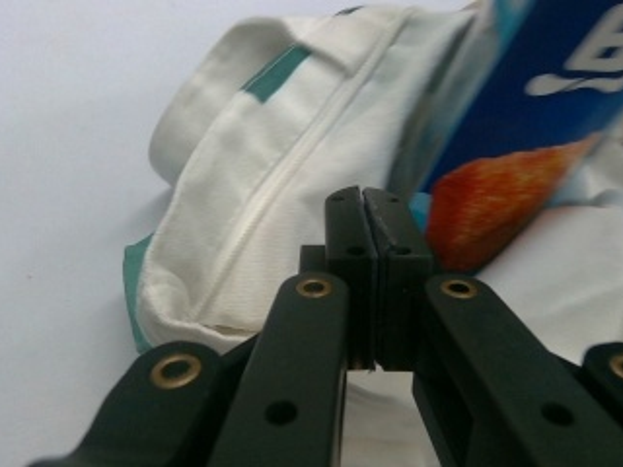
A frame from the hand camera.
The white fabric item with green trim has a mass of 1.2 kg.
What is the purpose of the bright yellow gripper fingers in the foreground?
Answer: The gripper fingers are black, not yellow; they appear to be for grasping.
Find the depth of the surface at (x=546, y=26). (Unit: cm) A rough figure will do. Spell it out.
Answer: Ten centimetres
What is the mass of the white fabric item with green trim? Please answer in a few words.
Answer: 1.2 kg
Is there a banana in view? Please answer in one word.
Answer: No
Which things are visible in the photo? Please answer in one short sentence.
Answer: A white fabric item with green trim and a blue package with an orange-brown picture lie on a white surface, with a black gripper in front.
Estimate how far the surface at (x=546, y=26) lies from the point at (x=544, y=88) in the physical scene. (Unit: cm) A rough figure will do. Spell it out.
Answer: Two centimetres
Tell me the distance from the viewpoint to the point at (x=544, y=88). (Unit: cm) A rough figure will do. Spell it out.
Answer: Twelve centimetres
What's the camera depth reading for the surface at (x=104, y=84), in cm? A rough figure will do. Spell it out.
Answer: Twenty-seven centimetres
